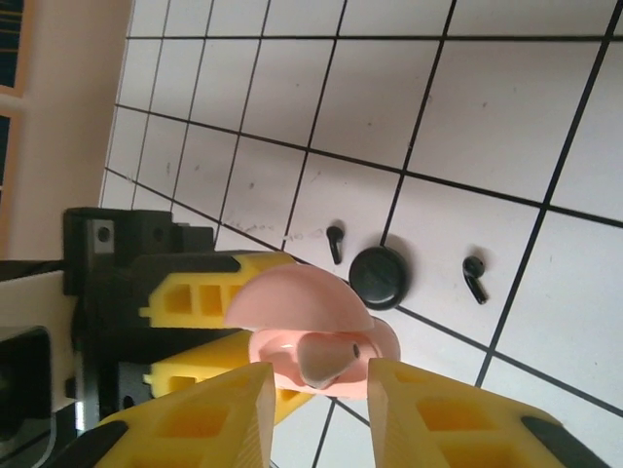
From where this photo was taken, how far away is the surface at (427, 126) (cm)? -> Close to 28.5 centimetres.
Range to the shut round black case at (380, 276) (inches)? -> 11.3 inches, roughly.
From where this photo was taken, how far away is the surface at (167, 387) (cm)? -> 13.5 centimetres from the camera.
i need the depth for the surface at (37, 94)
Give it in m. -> I'd say 0.576 metres.
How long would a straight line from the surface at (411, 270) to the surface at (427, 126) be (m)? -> Best guess: 0.108 metres.
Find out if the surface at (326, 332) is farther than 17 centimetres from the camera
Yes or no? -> no
